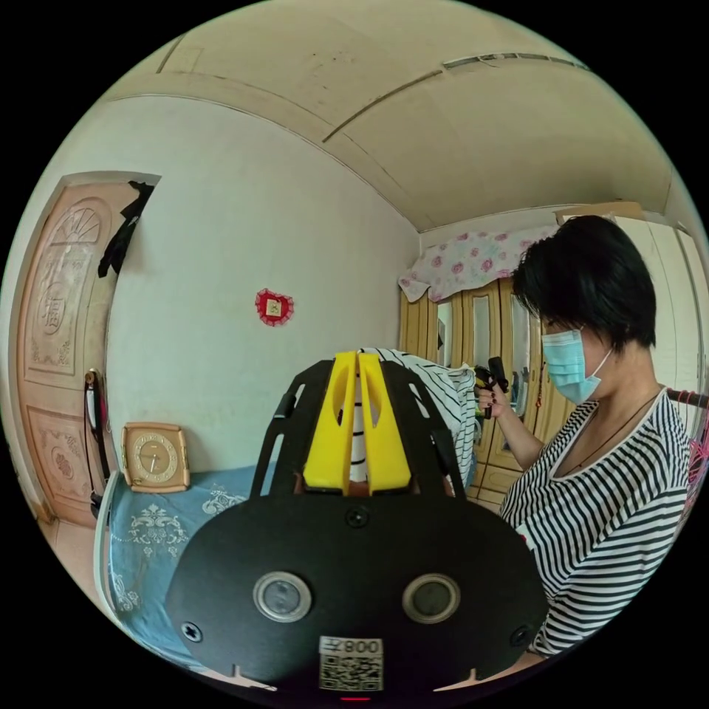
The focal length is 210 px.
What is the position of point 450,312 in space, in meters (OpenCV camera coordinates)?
(1.178, -0.601, 2.442)

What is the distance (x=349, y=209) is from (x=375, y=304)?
126.5 centimetres

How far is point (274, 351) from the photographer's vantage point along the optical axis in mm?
1655

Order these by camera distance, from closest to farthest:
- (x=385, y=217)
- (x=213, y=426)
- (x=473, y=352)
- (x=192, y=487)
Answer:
1. (x=192, y=487)
2. (x=213, y=426)
3. (x=473, y=352)
4. (x=385, y=217)

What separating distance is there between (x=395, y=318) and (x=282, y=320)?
5.661 feet

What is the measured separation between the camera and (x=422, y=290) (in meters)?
2.626

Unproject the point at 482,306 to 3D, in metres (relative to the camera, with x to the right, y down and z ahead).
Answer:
(1.484, -0.634, 2.164)

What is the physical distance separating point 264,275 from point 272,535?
183.8 centimetres

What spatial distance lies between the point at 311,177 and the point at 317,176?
4.56 inches

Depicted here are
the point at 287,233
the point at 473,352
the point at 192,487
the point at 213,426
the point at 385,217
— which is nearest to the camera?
the point at 192,487

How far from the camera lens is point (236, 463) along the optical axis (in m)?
1.389

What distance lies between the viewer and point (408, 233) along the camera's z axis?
315.7 cm

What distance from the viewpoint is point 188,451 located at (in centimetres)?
112.4

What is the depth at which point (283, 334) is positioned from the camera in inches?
67.22

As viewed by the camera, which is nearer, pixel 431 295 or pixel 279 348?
pixel 279 348

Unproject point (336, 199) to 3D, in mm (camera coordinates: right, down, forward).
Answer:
(-255, -1885, 2007)

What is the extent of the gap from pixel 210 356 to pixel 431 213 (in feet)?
12.365

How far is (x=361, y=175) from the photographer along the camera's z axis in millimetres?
2168

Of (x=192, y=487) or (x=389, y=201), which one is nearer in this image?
(x=192, y=487)

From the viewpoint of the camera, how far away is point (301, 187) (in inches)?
65.57

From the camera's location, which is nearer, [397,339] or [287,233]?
[287,233]

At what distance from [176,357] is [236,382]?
0.494m

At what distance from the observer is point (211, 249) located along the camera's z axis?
119.7 cm
